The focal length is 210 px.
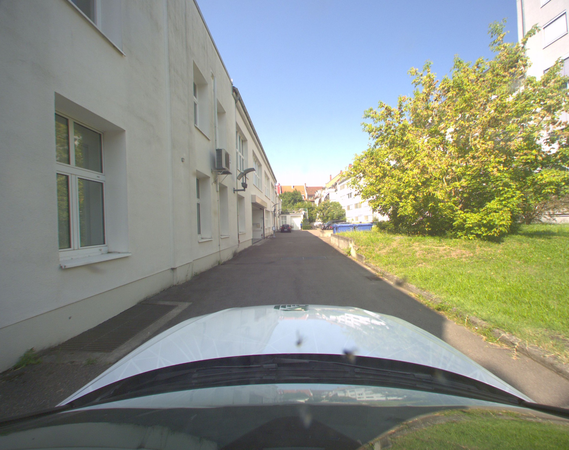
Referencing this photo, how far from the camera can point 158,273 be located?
15.8ft

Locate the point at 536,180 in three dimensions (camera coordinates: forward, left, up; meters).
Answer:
(6.81, -7.93, 1.38)

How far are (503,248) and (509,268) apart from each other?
1892mm

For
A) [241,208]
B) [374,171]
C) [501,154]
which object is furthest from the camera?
[241,208]

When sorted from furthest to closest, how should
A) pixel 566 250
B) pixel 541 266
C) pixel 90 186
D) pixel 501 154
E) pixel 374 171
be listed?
pixel 374 171
pixel 501 154
pixel 566 250
pixel 541 266
pixel 90 186

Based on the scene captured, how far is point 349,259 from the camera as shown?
8992mm

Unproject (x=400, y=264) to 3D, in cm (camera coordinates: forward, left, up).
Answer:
(658, -346, -126)

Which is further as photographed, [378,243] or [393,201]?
[393,201]

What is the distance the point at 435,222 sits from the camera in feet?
30.2

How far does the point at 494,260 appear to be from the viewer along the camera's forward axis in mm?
5818

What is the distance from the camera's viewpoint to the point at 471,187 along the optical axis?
8056mm

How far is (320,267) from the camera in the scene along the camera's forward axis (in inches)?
302

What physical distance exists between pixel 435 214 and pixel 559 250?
3.24 m

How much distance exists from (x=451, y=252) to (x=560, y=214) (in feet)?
52.2

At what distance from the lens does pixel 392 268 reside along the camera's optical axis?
257 inches

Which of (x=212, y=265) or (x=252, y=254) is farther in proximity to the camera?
(x=252, y=254)

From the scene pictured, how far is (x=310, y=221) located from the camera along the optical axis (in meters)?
62.3

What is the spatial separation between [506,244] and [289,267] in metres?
7.21

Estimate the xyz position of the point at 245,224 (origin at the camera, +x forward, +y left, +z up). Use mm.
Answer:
(14179, 2828, -25)

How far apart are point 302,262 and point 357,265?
2.21 meters

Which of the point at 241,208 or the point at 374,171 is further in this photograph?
the point at 241,208

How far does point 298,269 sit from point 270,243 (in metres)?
10.2

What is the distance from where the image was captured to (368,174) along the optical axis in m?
11.2
